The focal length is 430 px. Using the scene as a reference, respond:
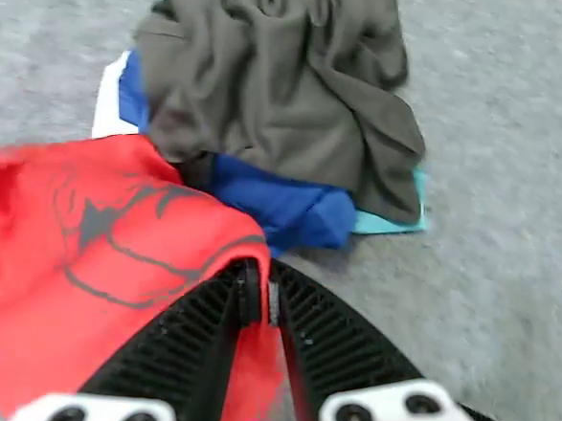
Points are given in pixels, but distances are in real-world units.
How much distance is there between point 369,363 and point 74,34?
0.355 m

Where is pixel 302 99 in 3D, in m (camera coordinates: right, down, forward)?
(0.014, -0.073, 0.284)

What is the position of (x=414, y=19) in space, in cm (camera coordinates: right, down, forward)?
(12.7, -18.3, 41.4)

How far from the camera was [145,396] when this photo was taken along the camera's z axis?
8.2 cm

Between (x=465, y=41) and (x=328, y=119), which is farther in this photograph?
(x=465, y=41)

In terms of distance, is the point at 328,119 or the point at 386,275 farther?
the point at 386,275

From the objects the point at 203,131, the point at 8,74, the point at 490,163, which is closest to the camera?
the point at 203,131

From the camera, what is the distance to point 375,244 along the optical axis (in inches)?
14.04

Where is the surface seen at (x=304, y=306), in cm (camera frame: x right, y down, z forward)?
(0.6, 2.4, 11.0)

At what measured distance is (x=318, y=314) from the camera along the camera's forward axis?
0.352 feet

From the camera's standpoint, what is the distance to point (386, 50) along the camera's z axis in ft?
1.175

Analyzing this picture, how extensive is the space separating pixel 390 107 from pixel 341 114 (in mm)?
45

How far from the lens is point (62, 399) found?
0.075m

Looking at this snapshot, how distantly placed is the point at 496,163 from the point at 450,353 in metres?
0.174

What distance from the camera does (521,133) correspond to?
410 millimetres

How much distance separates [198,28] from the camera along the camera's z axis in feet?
0.887

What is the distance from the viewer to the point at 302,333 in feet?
0.331

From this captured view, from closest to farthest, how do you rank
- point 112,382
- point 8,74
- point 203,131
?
point 112,382 → point 203,131 → point 8,74

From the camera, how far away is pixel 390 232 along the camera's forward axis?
351mm

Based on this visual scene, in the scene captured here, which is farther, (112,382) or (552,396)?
(552,396)

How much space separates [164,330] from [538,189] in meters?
0.401

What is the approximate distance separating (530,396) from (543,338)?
4.9 cm
